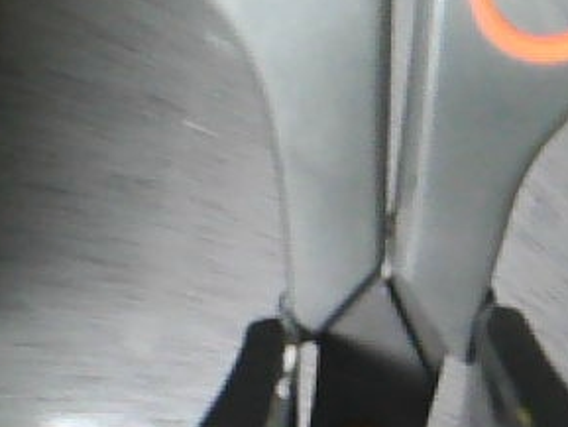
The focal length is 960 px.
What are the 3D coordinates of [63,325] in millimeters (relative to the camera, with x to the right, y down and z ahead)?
(-64, 32, 296)

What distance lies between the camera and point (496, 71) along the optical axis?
101 millimetres

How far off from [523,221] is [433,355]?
0.17m

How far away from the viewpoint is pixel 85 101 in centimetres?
30.6

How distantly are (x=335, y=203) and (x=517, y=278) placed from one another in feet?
0.59

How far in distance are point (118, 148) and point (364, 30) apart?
0.21 meters

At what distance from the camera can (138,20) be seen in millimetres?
308

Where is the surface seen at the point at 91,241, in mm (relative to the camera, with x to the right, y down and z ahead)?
(-58, 8, 299)

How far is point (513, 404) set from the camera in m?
0.09

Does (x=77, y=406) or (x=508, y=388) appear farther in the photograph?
(x=77, y=406)

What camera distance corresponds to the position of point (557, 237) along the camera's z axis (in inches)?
10.70

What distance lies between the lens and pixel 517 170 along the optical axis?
0.11 metres

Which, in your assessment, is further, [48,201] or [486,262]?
[48,201]

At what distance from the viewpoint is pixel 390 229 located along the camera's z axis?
11.1cm

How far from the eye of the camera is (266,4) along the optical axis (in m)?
0.10

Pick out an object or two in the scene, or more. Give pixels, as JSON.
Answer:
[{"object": "scissors", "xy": [392, 67]}]

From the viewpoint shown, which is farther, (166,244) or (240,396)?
(166,244)
